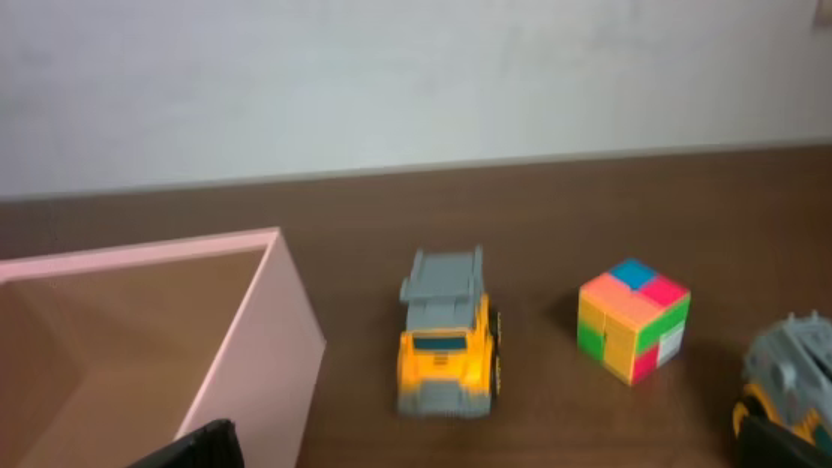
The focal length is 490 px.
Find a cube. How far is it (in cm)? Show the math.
Location: (634, 302)
Opposite edges: (604, 365), (655, 272)
Span in the image = sqrt((655 - 604)^2 + (365 - 272)^2) = 106 px
Physical span: about 7.0 cm
Depth = focal length * physical span / span in the image = 490 * 7.0 / 106 = 32.4 cm
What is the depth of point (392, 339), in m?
0.37
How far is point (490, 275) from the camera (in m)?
0.42
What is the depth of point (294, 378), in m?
0.30
